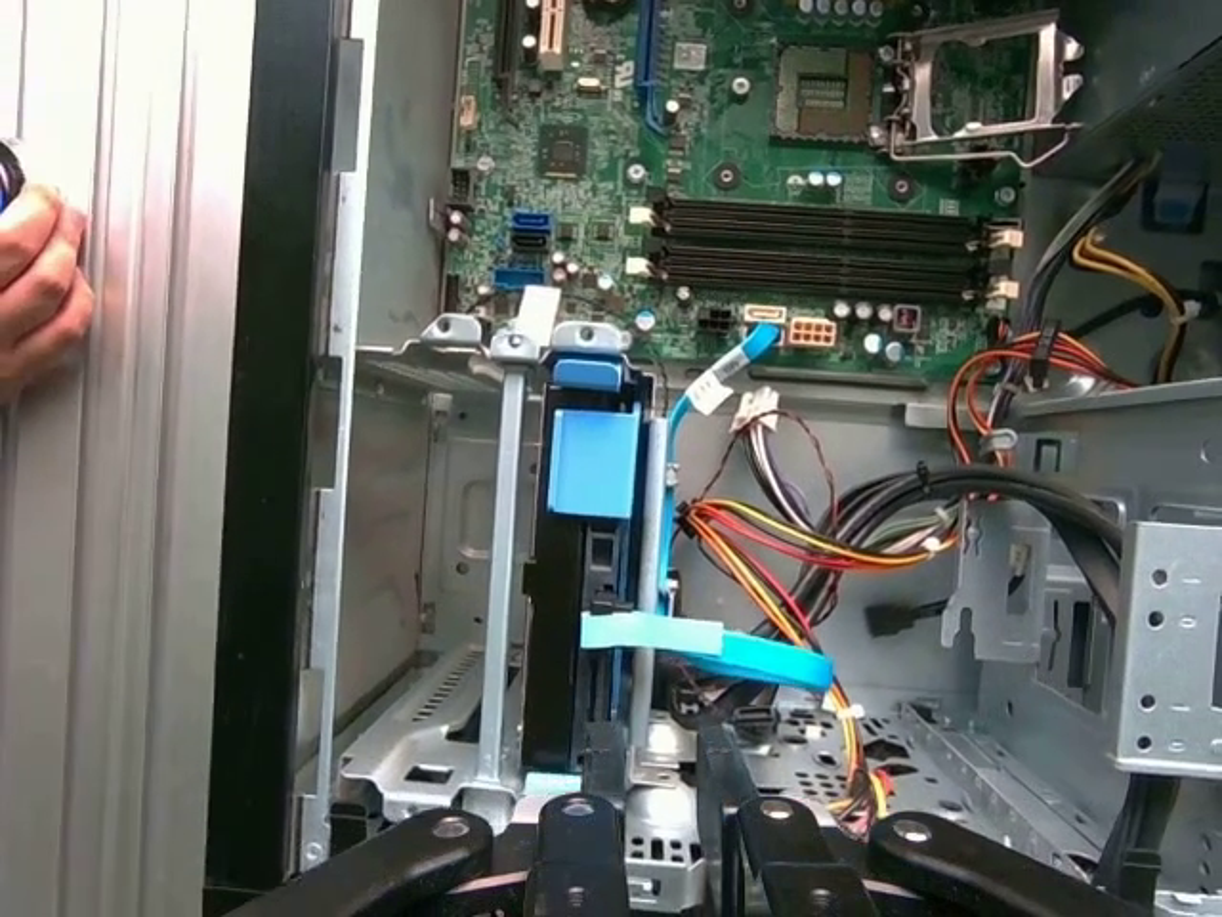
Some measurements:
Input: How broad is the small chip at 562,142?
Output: 2.1cm
